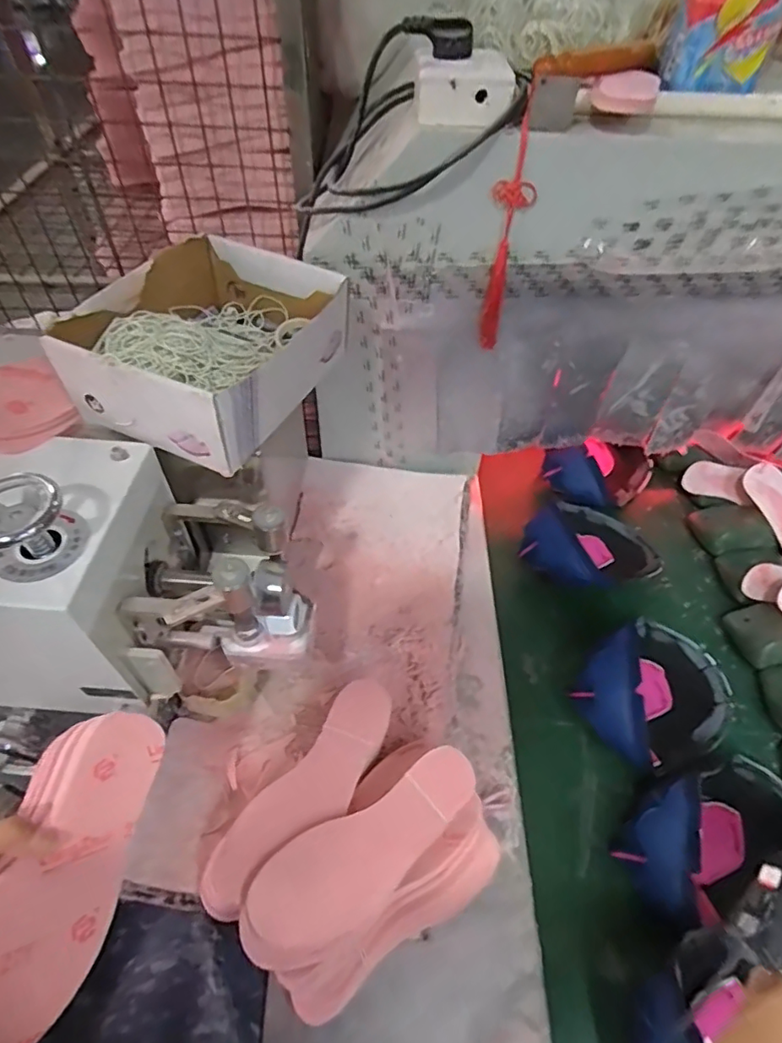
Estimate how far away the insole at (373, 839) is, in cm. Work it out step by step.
Edges: (247, 931), (475, 782)
Actual size ≈ 22.3 cm
Apparent size = √((475 - 247)² + (931 - 782)²) = 272 px
Focal length ≈ 560 px
Distance from the camera = focal length · actual size / apparent size = 560 · 22.3 / 272 = 45.9 cm
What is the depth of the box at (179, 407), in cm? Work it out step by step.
Edges: (79, 305), (308, 396)
Actual size ≈ 23.6 cm
Apparent size = √((308 - 79)² + (396 - 305)²) = 246 px
Distance from the camera = focal length · actual size / apparent size = 560 · 23.6 / 246 = 53.7 cm
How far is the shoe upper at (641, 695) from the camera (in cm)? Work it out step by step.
Edges: (601, 643), (709, 752)
Actual size ≈ 17.6 cm
Apparent size = √((709 - 601)² + (752 - 643)²) = 153 px
Distance from the camera = focal length · actual size / apparent size = 560 · 17.6 / 153 = 64.4 cm
